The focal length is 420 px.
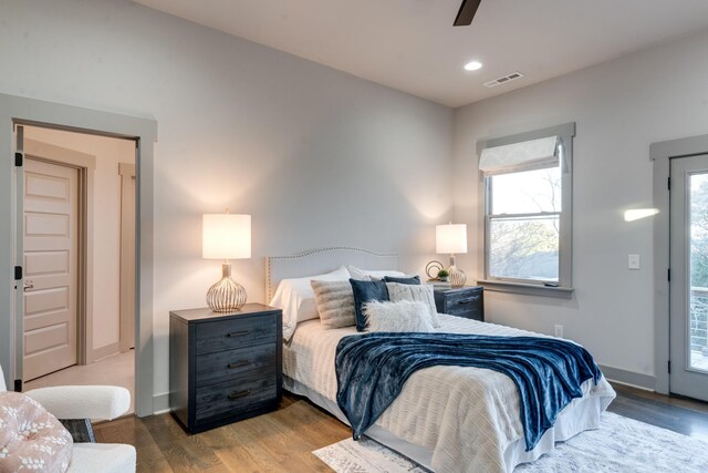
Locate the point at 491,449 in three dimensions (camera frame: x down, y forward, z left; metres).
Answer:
(0.97, 1.92, -0.63)

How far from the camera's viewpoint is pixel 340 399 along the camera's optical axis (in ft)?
8.95

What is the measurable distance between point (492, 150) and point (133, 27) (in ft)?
11.9

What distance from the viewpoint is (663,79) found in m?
3.57

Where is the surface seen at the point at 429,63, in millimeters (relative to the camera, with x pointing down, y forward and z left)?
(-1629, 3977, -715)

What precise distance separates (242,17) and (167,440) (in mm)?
3016

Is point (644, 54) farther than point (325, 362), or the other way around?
point (644, 54)

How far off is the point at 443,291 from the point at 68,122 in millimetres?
3377

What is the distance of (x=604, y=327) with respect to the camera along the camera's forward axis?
3910 mm

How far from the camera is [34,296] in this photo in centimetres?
384

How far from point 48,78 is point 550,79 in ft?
14.2

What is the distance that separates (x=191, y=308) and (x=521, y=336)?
245cm

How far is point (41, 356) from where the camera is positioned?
3.87m

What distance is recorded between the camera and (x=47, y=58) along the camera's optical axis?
8.77 ft

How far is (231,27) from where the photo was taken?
335 cm

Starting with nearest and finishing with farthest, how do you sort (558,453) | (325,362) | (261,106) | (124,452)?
(124,452) < (558,453) < (325,362) < (261,106)

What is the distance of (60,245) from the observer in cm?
410

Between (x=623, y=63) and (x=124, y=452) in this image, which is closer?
(x=124, y=452)

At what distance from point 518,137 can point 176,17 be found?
136 inches

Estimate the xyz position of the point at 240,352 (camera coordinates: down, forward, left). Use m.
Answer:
(0.82, 2.98, 0.80)

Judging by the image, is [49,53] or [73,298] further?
[73,298]

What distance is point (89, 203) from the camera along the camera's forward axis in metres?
4.34

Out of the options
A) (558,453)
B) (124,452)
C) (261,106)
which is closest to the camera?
(124,452)
